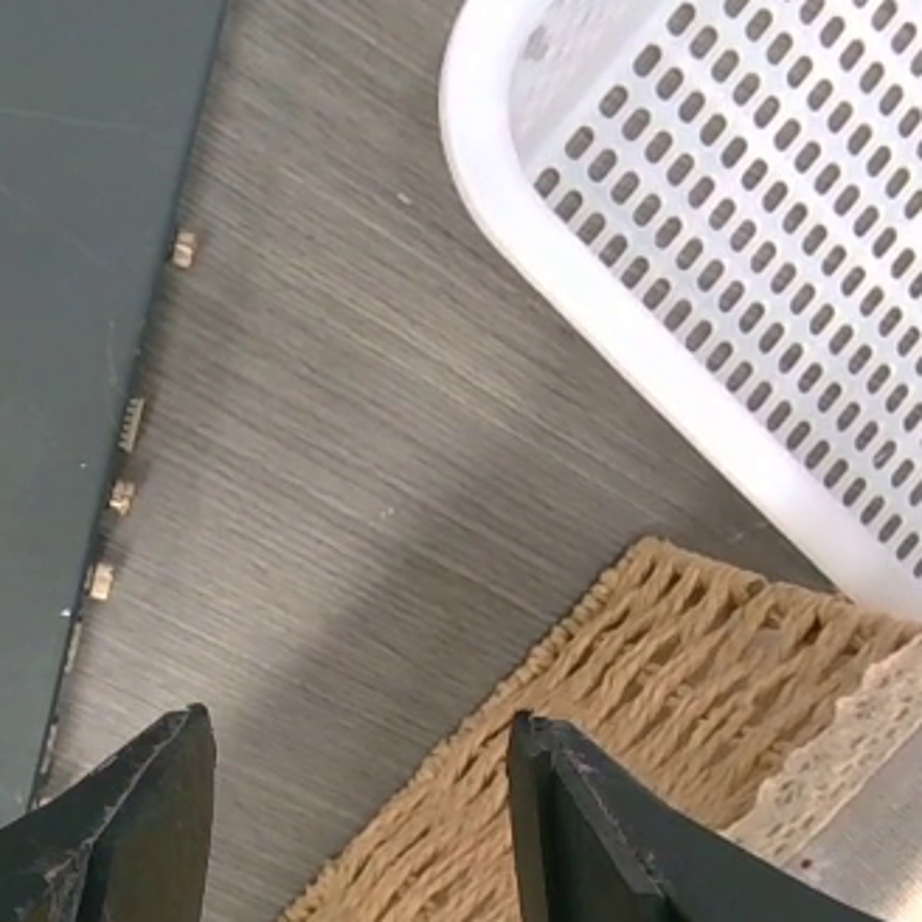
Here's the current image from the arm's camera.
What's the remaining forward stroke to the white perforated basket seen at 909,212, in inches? ~9.4 inches.
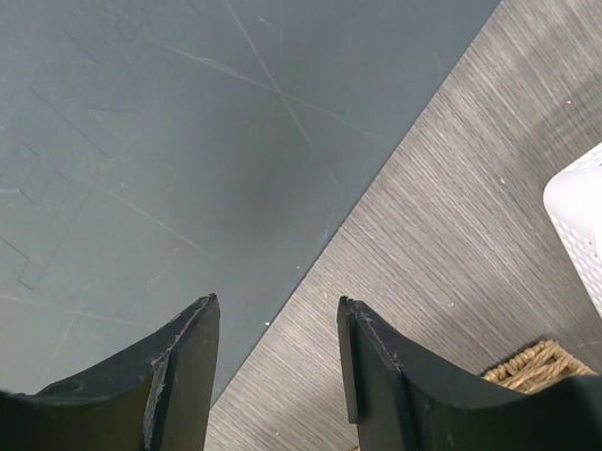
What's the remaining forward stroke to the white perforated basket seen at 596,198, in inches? ~2.7 inches.
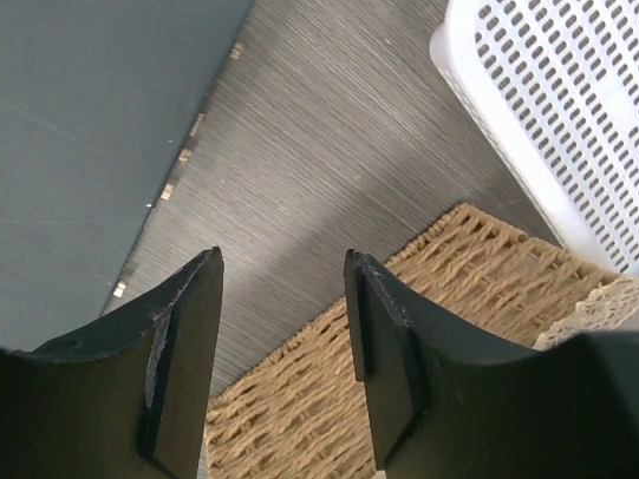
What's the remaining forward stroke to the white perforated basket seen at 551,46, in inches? ~8.3 inches.
